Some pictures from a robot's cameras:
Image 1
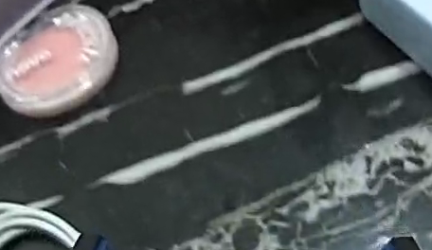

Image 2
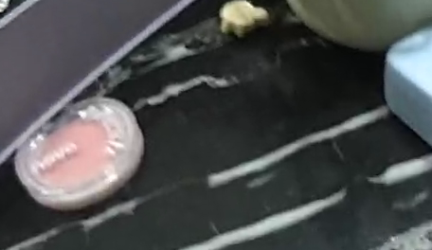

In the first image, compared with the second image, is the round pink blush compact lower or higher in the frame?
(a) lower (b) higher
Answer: b
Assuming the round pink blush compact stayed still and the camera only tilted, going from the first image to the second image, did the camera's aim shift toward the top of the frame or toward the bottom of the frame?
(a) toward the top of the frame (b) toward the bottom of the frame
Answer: a
